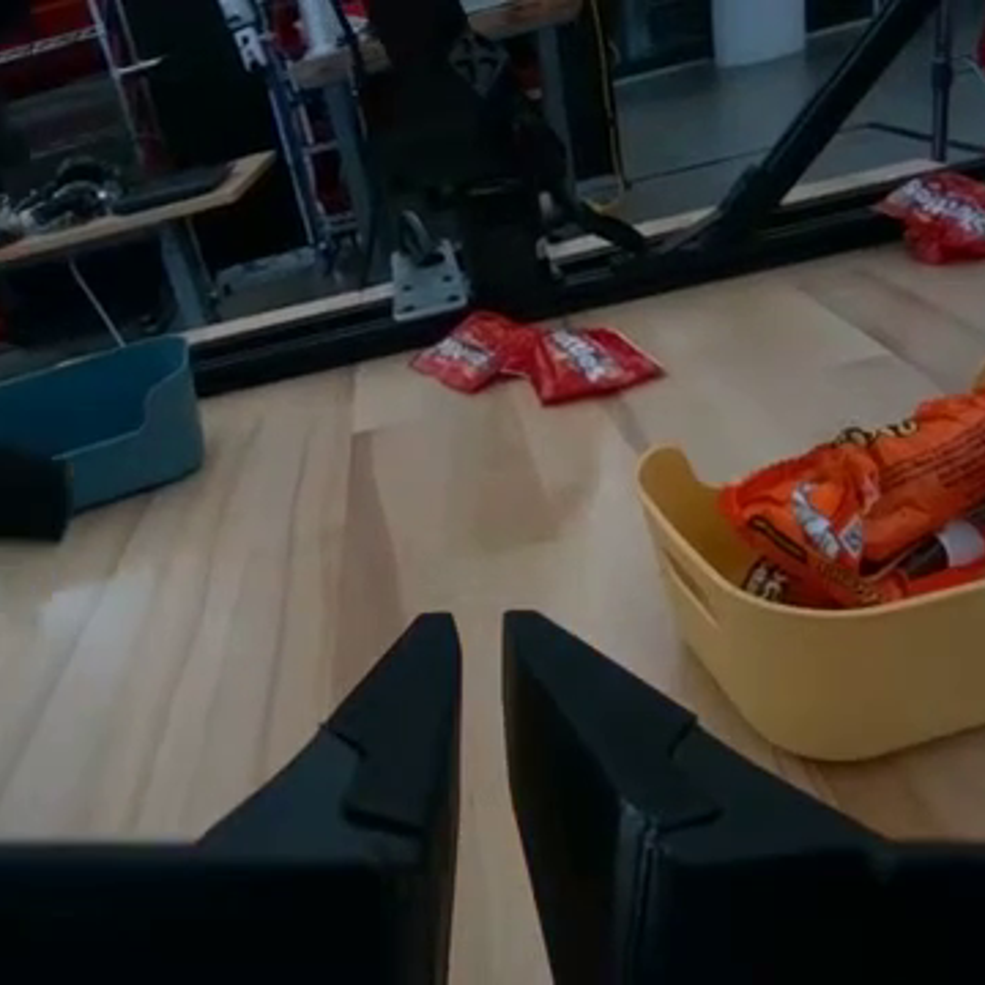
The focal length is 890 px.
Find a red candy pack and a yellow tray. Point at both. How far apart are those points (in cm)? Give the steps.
Red candy pack: pixel (956, 214), depth ≈ 50.4 cm
Yellow tray: pixel (863, 682), depth ≈ 21.1 cm
Difference in the image plane ≈ 29.8 cm
Depth difference = 50.4 - 21.1 = 29.3 cm
Distance = sqrt(difference in the image plane^2 + depth difference^2) = sqrt(29.8^2 + 29.3^2) = 41.8 cm
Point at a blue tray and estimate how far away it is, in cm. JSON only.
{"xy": [102, 411], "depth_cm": 55.9}
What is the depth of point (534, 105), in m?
0.553
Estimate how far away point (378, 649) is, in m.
0.327
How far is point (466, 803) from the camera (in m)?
0.254
